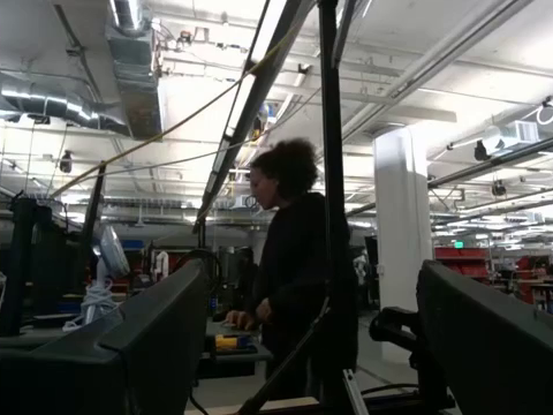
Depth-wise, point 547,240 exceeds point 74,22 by 206 centimetres.
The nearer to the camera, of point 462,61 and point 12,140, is point 462,61.
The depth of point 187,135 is 452 centimetres.
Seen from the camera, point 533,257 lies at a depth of 489 centimetres.
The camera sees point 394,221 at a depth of 387 centimetres.
